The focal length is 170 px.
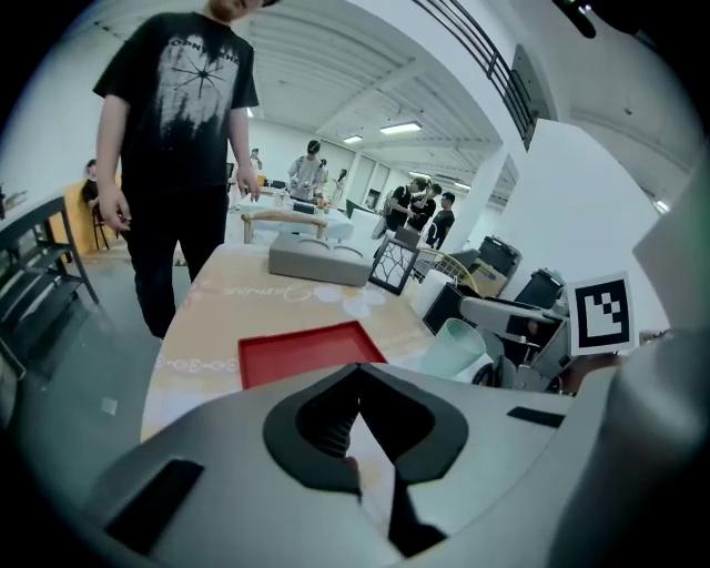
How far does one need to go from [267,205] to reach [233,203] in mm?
2622

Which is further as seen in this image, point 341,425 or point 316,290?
point 316,290

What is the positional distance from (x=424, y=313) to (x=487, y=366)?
0.190m

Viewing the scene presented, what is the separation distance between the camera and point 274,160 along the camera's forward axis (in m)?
3.858

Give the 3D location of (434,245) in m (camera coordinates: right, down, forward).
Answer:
(1.013, -0.497, 2.050)

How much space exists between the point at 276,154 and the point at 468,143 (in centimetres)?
475.3

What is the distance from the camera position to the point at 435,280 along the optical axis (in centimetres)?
37.2

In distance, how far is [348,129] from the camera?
3.595m

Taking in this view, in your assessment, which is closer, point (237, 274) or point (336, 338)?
point (336, 338)

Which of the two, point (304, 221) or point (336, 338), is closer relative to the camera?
point (336, 338)

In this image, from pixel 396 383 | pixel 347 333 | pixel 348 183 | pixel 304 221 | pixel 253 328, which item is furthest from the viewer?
pixel 348 183

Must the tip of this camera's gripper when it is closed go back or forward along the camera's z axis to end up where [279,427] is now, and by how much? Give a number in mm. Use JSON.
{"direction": "back", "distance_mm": 66}

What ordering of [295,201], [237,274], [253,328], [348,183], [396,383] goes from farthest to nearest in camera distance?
[348,183]
[295,201]
[237,274]
[253,328]
[396,383]

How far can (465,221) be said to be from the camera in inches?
82.89

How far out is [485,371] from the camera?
0.275m

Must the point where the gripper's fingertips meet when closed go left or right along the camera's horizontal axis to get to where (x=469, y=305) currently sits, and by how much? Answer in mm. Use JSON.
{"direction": "right", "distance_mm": 120}

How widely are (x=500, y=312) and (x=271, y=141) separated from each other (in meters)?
5.812

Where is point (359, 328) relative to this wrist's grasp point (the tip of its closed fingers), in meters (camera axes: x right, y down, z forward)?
(-0.002, 0.027, 0.180)

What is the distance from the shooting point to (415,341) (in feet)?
1.061

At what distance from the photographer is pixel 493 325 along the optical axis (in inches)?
5.71

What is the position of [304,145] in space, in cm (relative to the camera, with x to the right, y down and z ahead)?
(-152.3, -401.8, 394.9)

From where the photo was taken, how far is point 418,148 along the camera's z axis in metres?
3.277

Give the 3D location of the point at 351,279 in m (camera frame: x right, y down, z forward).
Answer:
(-0.014, -0.011, 0.411)

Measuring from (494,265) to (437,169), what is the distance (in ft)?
12.659

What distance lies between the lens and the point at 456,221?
84.71 inches

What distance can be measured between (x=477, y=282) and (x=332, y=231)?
75.93 inches

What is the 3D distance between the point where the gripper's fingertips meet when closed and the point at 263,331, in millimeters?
199
